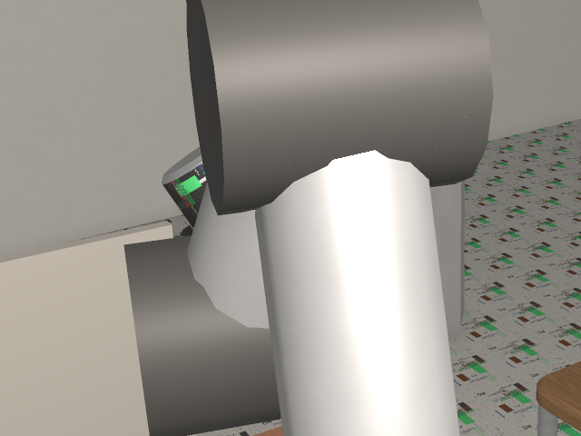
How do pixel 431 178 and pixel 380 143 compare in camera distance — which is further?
pixel 431 178

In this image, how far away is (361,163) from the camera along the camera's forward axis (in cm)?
33.3

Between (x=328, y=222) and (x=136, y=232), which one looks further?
(x=136, y=232)

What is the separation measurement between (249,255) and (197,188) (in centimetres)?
30.8

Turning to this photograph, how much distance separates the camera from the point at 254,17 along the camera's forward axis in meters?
0.319

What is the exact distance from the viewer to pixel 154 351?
38.4cm

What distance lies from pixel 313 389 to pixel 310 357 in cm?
1.2

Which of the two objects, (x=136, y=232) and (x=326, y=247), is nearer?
(x=326, y=247)

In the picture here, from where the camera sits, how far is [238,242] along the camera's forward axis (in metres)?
0.373

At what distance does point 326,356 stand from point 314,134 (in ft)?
0.274

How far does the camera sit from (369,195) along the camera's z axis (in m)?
0.334

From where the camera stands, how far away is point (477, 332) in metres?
2.393

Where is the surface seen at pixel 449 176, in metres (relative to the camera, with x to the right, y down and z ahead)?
(0.064, -0.016, 0.358)

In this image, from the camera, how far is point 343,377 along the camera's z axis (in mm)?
337

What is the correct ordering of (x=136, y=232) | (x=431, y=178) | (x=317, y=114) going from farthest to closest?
(x=136, y=232) > (x=431, y=178) > (x=317, y=114)

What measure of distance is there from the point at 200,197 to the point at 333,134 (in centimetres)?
36.2

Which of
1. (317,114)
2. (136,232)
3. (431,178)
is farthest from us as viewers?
(136,232)

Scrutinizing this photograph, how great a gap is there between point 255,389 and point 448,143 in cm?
14.2

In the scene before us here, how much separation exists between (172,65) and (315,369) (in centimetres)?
299.1

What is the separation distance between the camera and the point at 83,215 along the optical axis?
126.92 inches

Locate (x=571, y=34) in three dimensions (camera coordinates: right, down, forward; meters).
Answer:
(1.308, -0.856, 4.180)

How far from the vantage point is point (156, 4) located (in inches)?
123.83

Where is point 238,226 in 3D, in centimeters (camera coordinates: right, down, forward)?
(-2.2, 0.4, 37.0)
